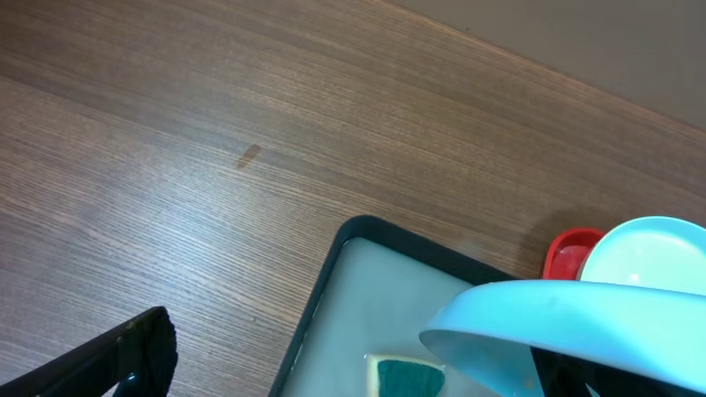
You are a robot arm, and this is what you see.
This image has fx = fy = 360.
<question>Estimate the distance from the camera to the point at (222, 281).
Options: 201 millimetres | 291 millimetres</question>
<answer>291 millimetres</answer>
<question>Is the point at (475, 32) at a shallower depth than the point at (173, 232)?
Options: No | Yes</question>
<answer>No</answer>
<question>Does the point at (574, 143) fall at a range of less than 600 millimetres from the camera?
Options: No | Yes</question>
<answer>Yes</answer>
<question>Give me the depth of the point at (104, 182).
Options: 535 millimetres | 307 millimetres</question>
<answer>307 millimetres</answer>
